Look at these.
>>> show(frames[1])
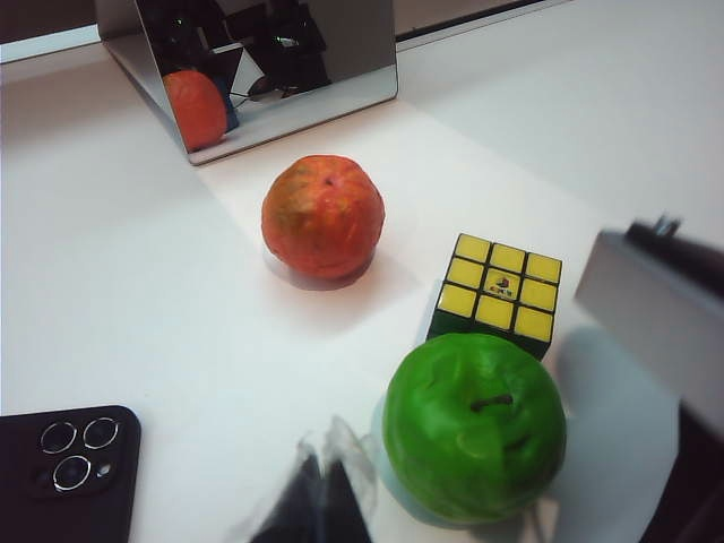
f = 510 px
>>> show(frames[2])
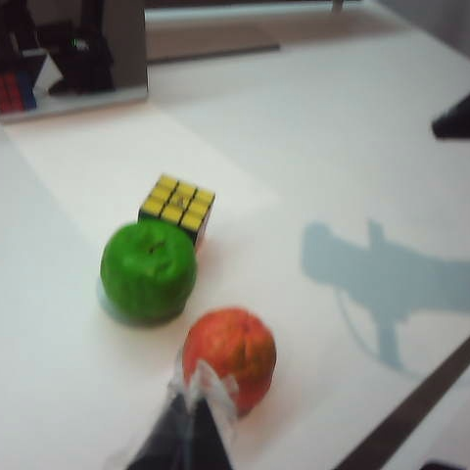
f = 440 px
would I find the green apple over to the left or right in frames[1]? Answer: right
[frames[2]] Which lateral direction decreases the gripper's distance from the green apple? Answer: left
